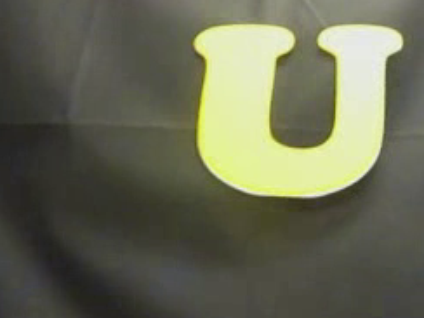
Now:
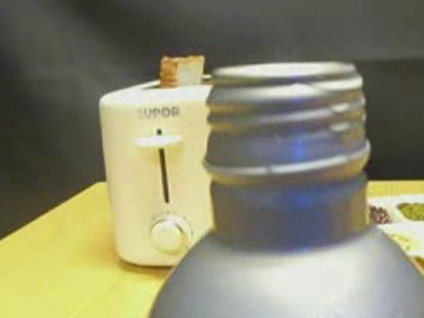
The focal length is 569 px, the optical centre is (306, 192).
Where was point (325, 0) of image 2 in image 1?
[279, 301]
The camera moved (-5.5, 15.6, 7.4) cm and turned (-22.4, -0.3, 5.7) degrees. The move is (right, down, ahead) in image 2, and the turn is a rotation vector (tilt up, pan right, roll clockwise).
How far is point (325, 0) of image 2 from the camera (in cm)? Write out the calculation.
Same point in image 1: (279, 301)
Lens distortion: too large to triangulate
Estimated depth ≈ 70.9 cm
